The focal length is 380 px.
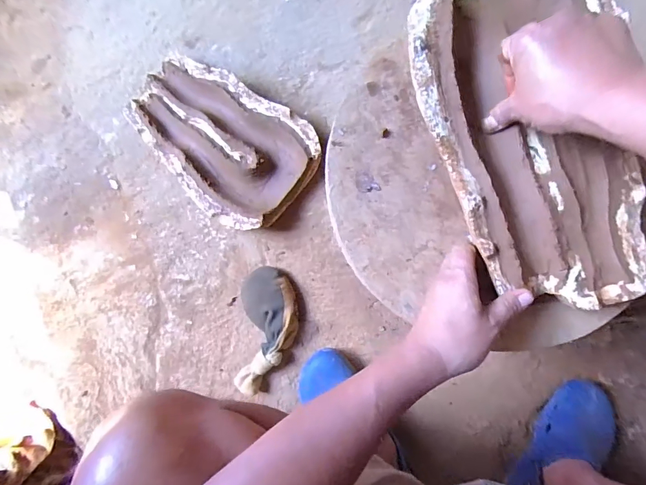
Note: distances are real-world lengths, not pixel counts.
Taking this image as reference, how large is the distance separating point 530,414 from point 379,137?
0.58 m

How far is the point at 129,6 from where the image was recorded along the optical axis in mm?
752

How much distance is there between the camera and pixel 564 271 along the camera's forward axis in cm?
38.1

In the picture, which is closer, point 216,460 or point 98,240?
point 216,460

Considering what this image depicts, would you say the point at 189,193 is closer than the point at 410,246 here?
No

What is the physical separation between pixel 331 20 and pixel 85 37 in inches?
18.85

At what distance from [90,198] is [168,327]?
0.28 metres

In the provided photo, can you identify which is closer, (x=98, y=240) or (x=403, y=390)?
(x=403, y=390)

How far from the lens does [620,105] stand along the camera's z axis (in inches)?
10.79

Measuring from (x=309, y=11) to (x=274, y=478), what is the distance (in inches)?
30.78

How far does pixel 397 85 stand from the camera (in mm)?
456

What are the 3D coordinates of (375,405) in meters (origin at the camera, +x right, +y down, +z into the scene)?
(0.042, 0.130, 0.307)

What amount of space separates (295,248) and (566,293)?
44.6 centimetres

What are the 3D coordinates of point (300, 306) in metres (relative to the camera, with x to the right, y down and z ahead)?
(-0.041, 0.118, 0.704)

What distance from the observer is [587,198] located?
15.64 inches

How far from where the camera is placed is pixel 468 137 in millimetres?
389

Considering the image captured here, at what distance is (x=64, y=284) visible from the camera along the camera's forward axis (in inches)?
28.27

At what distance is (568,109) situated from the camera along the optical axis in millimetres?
303

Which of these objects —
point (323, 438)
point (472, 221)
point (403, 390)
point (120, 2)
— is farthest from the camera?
point (120, 2)

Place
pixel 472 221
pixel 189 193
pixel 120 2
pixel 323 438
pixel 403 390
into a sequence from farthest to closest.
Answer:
pixel 120 2
pixel 189 193
pixel 472 221
pixel 403 390
pixel 323 438

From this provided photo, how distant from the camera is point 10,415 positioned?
682 millimetres

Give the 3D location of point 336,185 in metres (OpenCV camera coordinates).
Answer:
(0.016, -0.067, 0.446)

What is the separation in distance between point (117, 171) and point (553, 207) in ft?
2.35
